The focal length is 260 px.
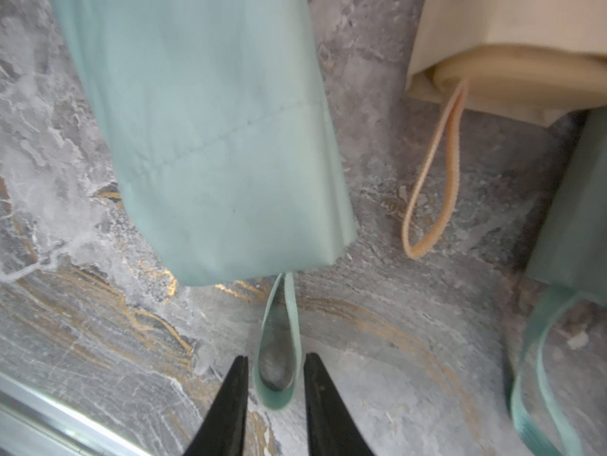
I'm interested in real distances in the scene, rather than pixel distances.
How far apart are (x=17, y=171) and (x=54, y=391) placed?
0.099 meters

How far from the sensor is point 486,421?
122 mm

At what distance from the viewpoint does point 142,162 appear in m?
0.071

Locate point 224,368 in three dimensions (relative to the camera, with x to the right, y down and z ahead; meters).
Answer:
(-0.037, 0.060, 0.114)

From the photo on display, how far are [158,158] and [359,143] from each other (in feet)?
0.238

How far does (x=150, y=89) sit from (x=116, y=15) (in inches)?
0.71

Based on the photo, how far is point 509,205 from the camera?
4.27 inches

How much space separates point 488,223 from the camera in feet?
0.358

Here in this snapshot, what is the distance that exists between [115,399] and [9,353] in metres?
0.055

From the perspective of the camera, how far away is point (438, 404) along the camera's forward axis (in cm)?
12.0

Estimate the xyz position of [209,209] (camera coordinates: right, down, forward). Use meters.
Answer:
(-0.028, -0.005, 0.072)

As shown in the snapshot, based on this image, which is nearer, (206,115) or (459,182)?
(206,115)

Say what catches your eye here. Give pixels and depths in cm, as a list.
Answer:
- cream-yellow sleeve [521, 31]: 6.0 cm

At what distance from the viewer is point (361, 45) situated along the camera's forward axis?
9.8cm

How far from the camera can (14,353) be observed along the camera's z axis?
110 millimetres

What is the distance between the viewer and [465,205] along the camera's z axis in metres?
0.108

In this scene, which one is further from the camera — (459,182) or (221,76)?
(459,182)

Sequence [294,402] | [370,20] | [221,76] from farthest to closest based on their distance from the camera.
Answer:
[294,402] → [370,20] → [221,76]
